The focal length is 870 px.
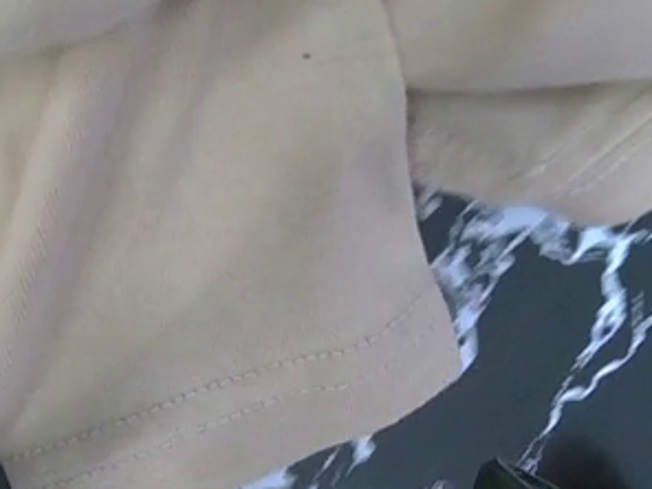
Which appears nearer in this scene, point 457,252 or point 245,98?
point 245,98

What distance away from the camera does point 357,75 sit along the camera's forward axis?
13.2 cm

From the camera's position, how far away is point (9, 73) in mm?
116

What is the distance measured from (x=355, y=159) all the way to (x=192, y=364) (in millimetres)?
41

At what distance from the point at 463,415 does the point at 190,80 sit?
0.299 ft

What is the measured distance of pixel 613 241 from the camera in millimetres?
175

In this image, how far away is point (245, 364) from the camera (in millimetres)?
142

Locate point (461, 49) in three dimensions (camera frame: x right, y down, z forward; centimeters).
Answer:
(1.9, -2.7, 13.1)

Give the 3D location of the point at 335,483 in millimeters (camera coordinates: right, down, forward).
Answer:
(2, 49, 172)

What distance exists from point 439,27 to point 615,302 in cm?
7.9

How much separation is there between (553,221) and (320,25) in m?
0.065

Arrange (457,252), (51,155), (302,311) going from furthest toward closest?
1. (457,252)
2. (302,311)
3. (51,155)

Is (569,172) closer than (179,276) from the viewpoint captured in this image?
No

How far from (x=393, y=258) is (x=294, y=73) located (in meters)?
0.034

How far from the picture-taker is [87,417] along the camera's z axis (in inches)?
5.43

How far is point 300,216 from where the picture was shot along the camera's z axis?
0.136 m

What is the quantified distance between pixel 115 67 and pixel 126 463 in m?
0.066

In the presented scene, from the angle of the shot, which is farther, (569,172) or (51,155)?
(569,172)

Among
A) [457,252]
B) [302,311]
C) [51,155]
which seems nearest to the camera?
[51,155]

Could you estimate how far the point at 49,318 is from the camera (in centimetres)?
12.8

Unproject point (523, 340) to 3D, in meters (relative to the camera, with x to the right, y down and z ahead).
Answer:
(0.039, 0.019, 0.176)

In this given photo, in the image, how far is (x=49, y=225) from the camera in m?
0.122

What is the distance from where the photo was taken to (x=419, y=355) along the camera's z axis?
15.2 centimetres
